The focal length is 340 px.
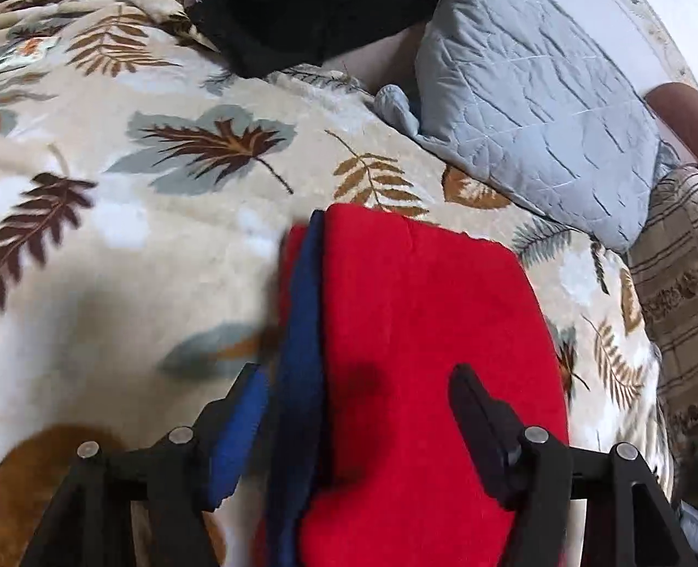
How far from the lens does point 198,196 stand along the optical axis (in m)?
0.205

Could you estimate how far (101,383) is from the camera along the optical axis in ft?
0.411

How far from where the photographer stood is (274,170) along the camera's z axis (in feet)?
0.820

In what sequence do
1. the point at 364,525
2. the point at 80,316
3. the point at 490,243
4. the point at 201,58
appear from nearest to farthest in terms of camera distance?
the point at 364,525 → the point at 80,316 → the point at 490,243 → the point at 201,58

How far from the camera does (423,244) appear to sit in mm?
217

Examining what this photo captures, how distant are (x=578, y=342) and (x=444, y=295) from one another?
26.8 cm

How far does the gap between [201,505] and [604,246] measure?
0.683 meters

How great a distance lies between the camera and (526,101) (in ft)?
1.080

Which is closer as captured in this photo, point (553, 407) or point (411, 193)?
point (553, 407)

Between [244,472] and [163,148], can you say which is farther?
[163,148]

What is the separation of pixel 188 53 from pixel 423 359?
1.342ft

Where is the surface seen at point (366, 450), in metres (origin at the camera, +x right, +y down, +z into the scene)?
(0.007, 0.070, 0.129)

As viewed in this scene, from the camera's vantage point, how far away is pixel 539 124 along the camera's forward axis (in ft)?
1.123

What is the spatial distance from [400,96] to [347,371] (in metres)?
0.339

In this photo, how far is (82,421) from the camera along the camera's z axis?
111mm

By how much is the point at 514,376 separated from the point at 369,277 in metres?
0.110

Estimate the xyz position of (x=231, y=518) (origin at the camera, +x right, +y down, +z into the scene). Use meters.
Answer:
(-0.056, 0.111, 0.124)

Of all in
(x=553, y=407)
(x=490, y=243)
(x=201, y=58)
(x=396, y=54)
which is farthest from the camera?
(x=396, y=54)

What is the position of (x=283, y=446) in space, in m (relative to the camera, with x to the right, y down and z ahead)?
(-0.027, 0.068, 0.127)

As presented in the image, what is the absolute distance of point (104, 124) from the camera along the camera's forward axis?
0.199m

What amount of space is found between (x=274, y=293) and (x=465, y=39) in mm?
357

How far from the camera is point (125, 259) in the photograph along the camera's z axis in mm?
161

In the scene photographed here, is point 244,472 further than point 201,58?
No
